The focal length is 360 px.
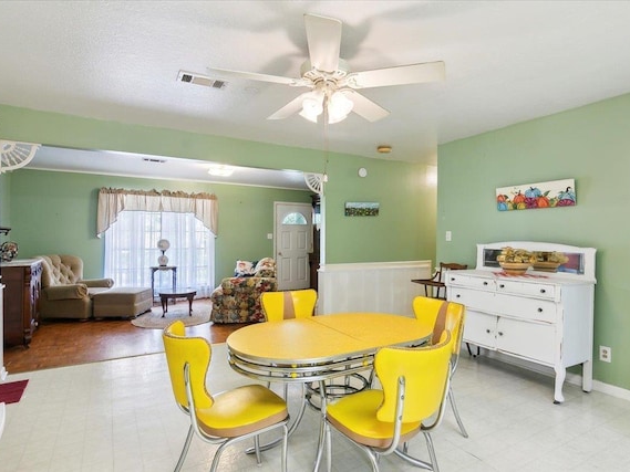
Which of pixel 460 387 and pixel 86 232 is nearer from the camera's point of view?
pixel 460 387

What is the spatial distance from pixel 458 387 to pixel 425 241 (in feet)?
9.36

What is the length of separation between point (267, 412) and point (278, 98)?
2.35 m

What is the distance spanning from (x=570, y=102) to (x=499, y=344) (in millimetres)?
2138

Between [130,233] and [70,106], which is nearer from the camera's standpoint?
[70,106]

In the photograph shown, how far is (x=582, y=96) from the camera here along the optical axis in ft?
9.47

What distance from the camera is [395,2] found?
1.75 metres

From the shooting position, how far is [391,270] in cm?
514

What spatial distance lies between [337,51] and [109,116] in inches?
105

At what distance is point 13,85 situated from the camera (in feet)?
9.11

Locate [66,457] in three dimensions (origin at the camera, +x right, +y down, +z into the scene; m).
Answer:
(-1.41, 1.26, 2.09)

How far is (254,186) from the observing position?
802 cm

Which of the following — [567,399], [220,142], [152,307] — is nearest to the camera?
[567,399]

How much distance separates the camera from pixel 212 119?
3.54m

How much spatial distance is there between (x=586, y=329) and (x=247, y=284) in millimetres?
3997

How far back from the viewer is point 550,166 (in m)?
3.33

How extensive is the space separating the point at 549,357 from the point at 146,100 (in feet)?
12.5

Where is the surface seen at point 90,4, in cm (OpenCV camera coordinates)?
(-111, -115, 181)

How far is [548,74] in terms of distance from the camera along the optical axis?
252cm

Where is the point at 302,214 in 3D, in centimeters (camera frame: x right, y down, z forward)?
(-28, -50, 858)

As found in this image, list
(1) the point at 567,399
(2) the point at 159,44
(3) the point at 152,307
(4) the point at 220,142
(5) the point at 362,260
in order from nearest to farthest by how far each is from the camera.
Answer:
(2) the point at 159,44 → (1) the point at 567,399 → (4) the point at 220,142 → (5) the point at 362,260 → (3) the point at 152,307

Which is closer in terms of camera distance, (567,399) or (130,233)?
(567,399)

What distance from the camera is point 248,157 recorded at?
14.0ft
